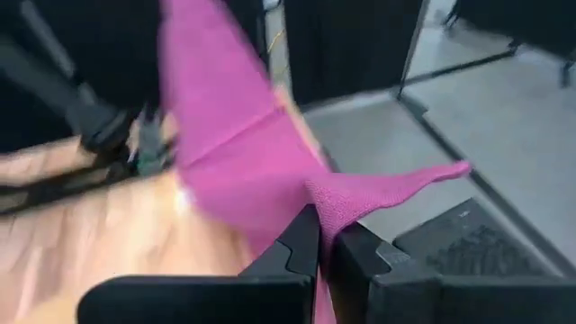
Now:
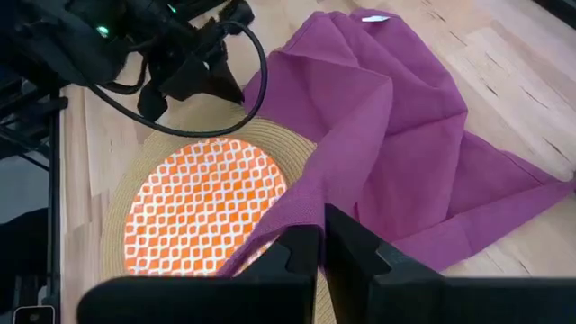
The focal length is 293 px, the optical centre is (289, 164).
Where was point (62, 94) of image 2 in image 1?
out of view
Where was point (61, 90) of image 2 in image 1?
out of view
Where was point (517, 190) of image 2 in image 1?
out of view
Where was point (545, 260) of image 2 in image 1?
out of view
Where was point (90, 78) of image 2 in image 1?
moved
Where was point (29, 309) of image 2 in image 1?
out of view
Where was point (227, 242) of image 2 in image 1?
out of view
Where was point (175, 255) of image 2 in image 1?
out of view
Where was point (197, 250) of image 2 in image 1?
out of view
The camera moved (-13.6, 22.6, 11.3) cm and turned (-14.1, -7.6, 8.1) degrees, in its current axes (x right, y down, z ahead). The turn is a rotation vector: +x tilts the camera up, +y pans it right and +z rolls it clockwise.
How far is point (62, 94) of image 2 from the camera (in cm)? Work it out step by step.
Match in image 1: out of view, so can't triangulate
Depth ≈ 54.6 cm
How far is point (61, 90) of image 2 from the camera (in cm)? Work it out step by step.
Match in image 1: out of view, so can't triangulate
Depth ≈ 55.2 cm
